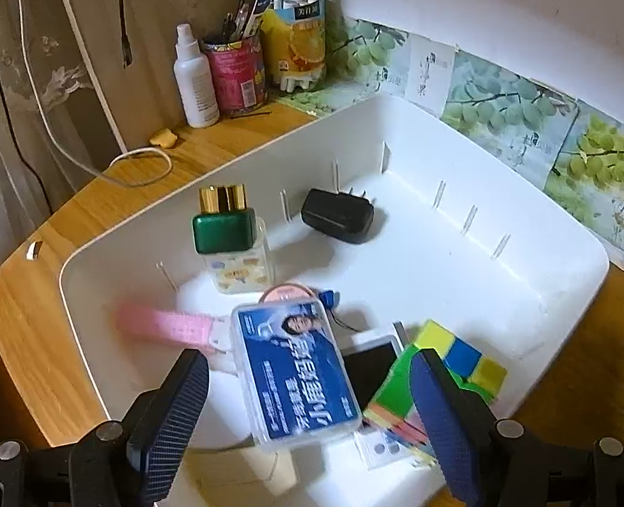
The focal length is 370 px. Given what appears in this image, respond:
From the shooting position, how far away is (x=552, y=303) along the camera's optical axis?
10.63 inches

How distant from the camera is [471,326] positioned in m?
0.272

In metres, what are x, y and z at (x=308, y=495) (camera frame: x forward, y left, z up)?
(0.205, 0.002, -0.156)

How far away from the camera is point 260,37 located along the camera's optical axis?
397 mm

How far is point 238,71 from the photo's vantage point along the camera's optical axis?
40.2 centimetres

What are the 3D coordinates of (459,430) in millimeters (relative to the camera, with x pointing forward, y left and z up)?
(75, -34, -41)

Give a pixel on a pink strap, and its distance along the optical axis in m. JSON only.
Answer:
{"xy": [172, 327], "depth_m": 0.252}

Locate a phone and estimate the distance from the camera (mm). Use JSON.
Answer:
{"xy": [369, 367], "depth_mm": 232}

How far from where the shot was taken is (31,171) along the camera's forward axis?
14.87 inches

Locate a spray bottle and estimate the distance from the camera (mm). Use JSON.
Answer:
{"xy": [196, 75], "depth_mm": 380}

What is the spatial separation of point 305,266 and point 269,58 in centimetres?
29.4

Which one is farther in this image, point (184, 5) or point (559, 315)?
point (184, 5)

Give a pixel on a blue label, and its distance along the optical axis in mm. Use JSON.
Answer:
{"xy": [296, 370], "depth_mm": 201}

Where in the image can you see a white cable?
(169, 161)

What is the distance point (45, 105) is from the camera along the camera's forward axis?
0.340 m

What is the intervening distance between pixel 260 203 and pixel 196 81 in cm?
20.7

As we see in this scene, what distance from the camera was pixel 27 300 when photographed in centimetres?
29.5

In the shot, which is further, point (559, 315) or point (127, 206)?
point (127, 206)

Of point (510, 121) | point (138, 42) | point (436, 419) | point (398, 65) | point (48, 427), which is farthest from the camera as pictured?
point (398, 65)

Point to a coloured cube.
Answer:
[457, 370]

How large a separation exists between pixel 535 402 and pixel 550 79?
328 mm

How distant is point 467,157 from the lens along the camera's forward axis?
0.286m

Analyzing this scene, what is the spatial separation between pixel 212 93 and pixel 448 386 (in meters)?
0.427
